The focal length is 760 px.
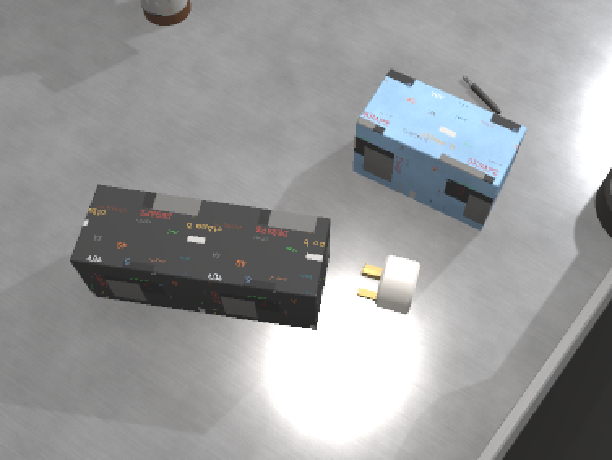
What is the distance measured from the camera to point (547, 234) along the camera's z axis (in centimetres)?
66.5

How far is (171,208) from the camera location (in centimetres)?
60.2

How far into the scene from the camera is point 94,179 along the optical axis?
70.0cm

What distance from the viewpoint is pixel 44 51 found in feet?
2.518

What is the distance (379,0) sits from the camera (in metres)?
0.792

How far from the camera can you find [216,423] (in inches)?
23.69

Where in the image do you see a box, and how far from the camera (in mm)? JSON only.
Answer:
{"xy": [435, 148], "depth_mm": 614}

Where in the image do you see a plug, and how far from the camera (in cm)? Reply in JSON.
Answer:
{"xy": [392, 283], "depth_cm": 60.3}

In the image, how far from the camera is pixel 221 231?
0.592 m

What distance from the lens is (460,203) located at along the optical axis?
648 mm
